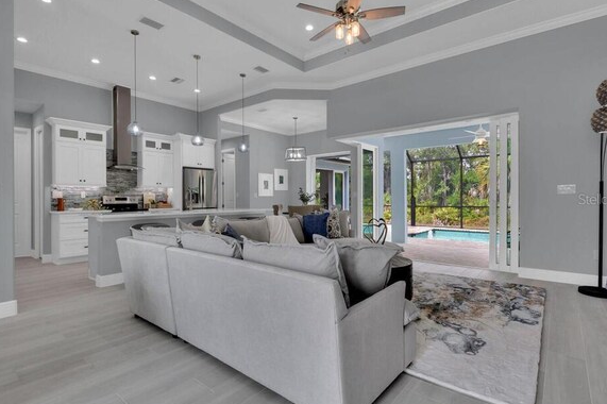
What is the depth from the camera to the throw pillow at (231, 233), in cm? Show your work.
Opposite edges: (222, 229), (242, 240)
Real size parallel to the image plane ≈ 24.3 cm
Size in pixels = √((242 - 222)² + (240 - 229)²) = 23 px
Focal length ≈ 320 px
Distance = focal length · real size / size in pixels = 320 · 24.3 / 23 = 338.1 cm
